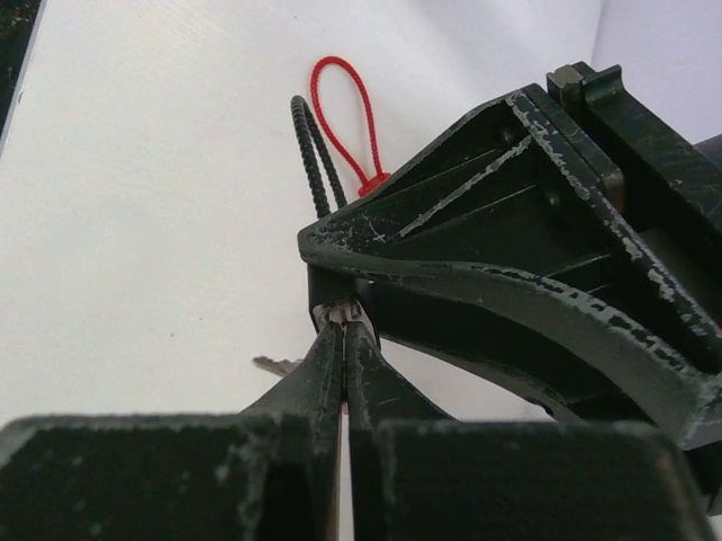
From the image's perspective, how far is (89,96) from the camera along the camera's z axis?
10.57 inches

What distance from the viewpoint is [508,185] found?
0.136m

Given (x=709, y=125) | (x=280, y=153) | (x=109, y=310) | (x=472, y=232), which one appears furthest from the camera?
(x=709, y=125)

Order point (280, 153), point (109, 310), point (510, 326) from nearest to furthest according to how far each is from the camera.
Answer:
point (510, 326) → point (109, 310) → point (280, 153)

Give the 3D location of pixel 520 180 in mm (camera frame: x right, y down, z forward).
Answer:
(44, -25, 135)

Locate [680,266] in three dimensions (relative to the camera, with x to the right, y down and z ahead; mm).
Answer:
(69, -1, 106)

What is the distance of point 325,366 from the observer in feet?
0.341

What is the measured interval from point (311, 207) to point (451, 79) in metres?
0.237

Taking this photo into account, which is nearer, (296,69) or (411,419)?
(411,419)

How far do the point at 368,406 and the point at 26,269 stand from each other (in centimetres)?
25.1

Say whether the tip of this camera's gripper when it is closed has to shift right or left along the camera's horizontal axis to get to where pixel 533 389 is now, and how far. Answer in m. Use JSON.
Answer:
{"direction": "right", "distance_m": 0.057}

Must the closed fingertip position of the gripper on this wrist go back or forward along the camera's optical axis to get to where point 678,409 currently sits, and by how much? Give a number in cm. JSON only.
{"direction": "back", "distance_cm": 6.5}

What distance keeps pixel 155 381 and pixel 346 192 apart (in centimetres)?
21.5

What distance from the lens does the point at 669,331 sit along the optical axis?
0.294 ft

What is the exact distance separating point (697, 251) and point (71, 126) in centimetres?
29.2

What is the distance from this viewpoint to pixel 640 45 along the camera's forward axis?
755 millimetres

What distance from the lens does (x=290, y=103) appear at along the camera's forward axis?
36.8 centimetres

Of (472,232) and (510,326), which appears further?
(510,326)

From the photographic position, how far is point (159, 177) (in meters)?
0.302

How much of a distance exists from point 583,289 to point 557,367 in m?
0.042

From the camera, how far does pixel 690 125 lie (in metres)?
0.686

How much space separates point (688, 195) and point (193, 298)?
29.0cm

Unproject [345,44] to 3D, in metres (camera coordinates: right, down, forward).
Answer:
(-0.013, -0.188, 0.403)

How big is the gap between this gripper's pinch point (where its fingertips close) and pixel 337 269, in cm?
1.9

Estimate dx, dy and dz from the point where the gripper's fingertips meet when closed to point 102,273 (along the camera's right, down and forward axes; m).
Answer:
(-0.148, -0.016, 0.133)

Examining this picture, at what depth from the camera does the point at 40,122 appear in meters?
0.252

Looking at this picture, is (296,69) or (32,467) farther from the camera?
(296,69)
